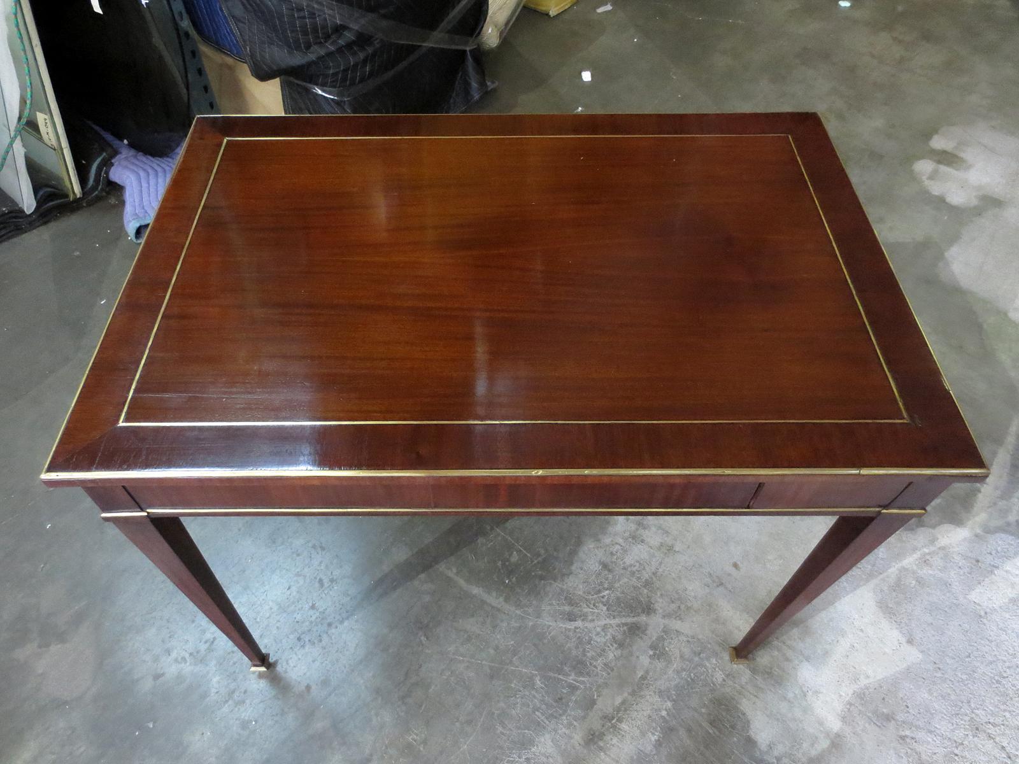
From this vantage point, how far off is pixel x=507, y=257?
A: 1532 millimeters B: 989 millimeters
B
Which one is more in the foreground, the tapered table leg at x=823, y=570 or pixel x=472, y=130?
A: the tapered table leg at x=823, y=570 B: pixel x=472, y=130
A
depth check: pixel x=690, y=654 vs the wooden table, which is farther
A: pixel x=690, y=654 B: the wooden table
A
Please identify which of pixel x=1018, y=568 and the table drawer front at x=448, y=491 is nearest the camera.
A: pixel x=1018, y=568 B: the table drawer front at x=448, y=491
B
